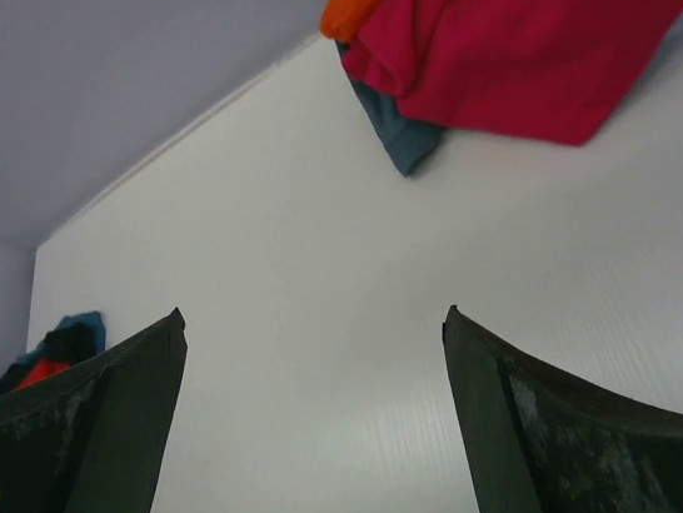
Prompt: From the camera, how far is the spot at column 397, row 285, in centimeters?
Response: 40.3 cm

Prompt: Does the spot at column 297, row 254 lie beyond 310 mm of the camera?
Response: Yep

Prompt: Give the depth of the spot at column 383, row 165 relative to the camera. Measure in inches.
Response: 17.5 in

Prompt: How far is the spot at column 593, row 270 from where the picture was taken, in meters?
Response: 0.320 m

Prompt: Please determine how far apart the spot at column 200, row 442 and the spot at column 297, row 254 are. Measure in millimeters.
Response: 213 mm

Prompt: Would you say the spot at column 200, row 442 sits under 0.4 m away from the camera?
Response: Nope

